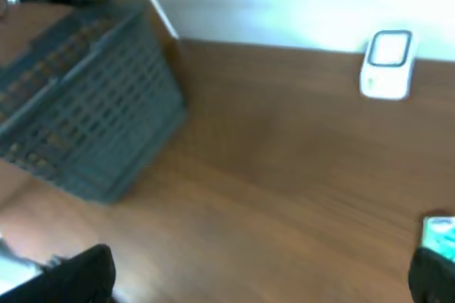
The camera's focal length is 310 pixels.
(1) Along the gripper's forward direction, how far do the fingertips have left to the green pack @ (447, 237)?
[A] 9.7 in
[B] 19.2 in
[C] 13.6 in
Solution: [A] 9.7 in
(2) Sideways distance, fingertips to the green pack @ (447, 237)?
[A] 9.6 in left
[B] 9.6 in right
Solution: [B] 9.6 in right
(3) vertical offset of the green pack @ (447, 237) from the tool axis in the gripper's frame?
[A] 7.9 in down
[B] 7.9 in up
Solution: [A] 7.9 in down
